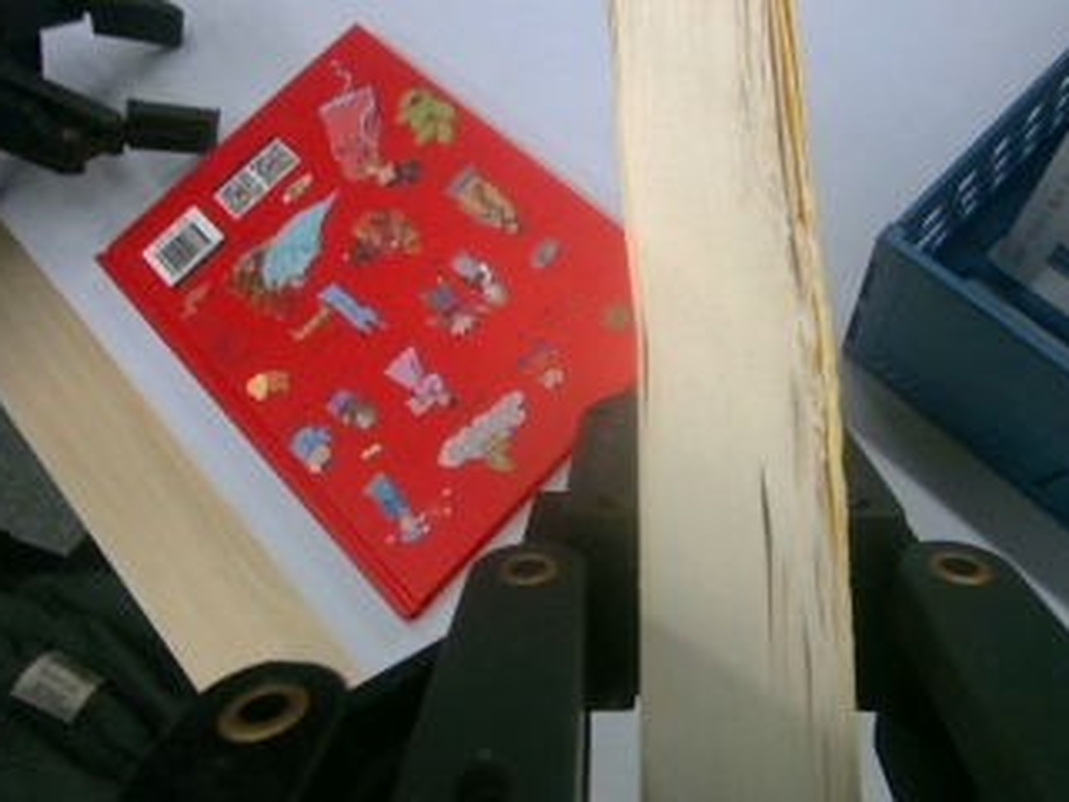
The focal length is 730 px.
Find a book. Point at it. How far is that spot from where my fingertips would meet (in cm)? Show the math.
Where the fingertips would meet: at (694, 444), depth ≈ 11.2 cm
Book: at (369, 272), depth ≈ 32.4 cm
Ahead = object depth - fingertip depth = 32.4 - 11.2 = 21.2 cm
Right of the fingertips ≈ -12.8 cm
Down from the fingertips ≈ -6.4 cm
Total distance = √(ahead² + right² + down²) = √(21.2² + (-12.8)² + (-6.4)²) = 25.6 cm
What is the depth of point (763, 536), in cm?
6.9
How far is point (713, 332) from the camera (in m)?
0.073
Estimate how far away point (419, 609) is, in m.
0.283
